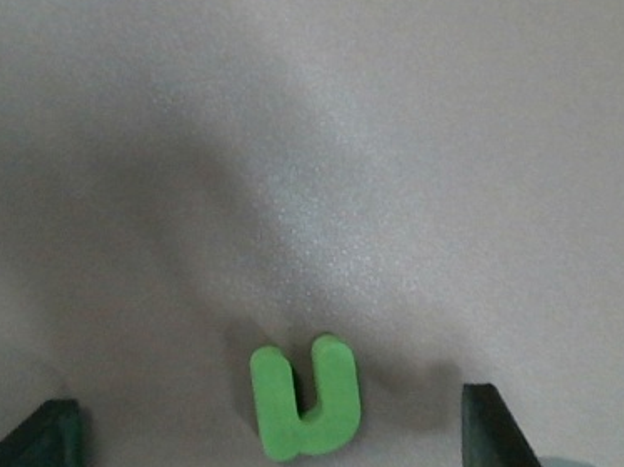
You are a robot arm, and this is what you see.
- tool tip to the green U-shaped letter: 24 millimetres
